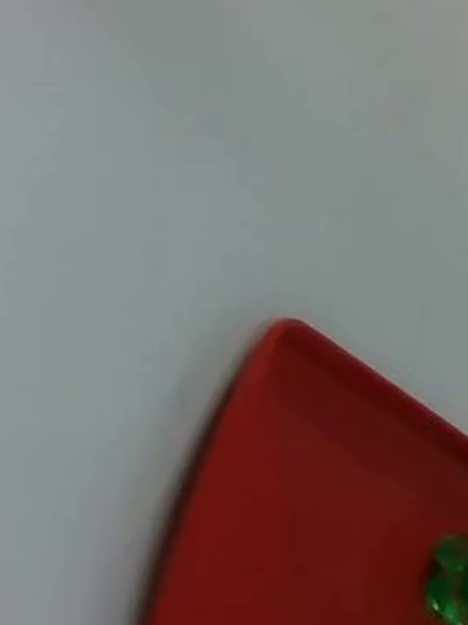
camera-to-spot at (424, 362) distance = 0.66 m
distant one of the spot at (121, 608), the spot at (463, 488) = The spot at (463, 488)
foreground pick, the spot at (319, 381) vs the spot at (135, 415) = The spot at (135, 415)
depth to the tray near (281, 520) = 0.57 m
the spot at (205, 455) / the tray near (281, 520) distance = 0.08 m
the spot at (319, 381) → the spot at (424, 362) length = 0.10 m
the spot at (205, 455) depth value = 0.51 m
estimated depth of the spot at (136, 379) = 0.50 m
